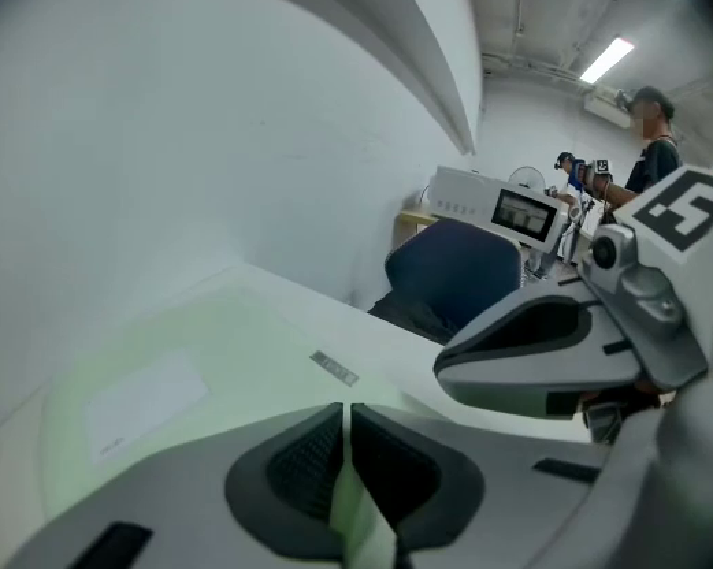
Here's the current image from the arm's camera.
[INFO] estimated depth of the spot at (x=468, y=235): 58 centimetres
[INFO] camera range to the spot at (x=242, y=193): 34 centimetres
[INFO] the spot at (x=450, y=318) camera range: 61 centimetres
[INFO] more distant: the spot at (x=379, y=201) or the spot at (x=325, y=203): the spot at (x=379, y=201)
